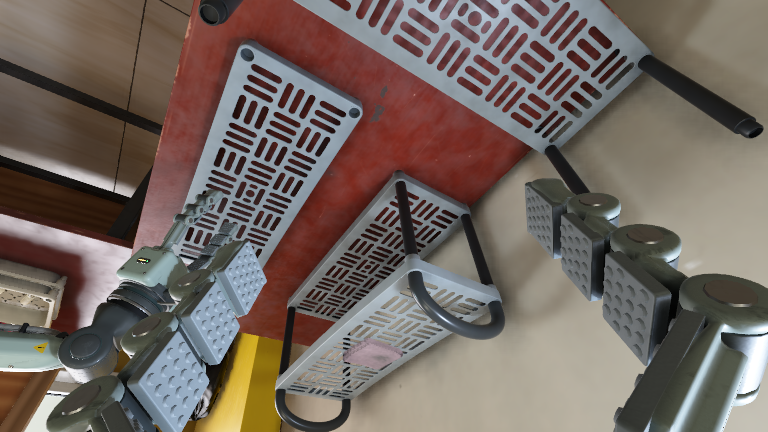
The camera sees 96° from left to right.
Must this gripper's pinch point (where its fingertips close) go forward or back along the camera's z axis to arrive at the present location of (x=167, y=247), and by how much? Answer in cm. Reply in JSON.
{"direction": "forward", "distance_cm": 32.8}

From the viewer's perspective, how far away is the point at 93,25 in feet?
3.748

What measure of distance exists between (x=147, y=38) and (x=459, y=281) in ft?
4.307

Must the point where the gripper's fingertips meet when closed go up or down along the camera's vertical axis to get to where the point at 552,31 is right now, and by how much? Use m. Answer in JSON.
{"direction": "up", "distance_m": 0.261}

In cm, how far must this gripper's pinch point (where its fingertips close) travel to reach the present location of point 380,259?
76.1

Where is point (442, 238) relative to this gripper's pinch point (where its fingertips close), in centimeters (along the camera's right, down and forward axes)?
(13.5, 4.5, 66.4)

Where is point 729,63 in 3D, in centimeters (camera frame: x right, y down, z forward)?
(44.7, -19.7, 45.2)

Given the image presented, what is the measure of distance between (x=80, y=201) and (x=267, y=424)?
1.210 meters

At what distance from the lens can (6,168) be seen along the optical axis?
1.403m

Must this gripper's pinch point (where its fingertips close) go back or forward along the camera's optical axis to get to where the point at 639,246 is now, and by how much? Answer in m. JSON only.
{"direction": "back", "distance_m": 0.062}

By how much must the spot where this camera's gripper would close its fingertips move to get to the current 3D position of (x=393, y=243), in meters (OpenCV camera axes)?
(0.022, 0.060, 0.713)

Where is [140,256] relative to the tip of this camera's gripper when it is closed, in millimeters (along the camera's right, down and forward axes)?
(-318, 45, 305)

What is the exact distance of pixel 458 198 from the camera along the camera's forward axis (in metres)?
0.771

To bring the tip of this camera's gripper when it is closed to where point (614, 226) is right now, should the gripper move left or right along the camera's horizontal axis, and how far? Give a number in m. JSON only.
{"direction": "right", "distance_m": 0.065}

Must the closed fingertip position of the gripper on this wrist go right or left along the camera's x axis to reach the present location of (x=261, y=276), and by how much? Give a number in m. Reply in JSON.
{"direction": "left", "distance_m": 0.056}

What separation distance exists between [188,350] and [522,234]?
2.038 feet

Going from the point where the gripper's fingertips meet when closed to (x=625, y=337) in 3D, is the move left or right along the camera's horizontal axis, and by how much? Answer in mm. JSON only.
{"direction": "right", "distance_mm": 60}

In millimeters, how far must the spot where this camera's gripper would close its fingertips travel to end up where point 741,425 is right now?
431

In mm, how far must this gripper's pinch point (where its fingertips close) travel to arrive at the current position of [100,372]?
440

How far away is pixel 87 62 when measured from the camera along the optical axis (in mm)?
1220
